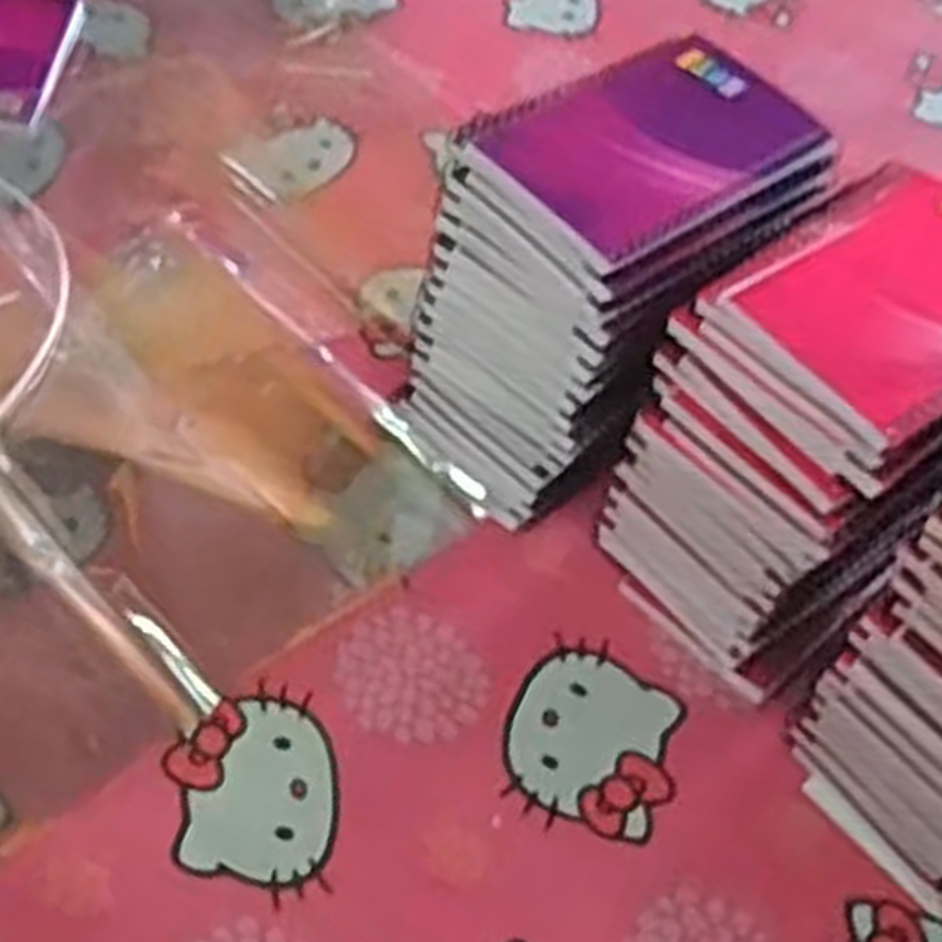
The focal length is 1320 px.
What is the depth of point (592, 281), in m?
0.54
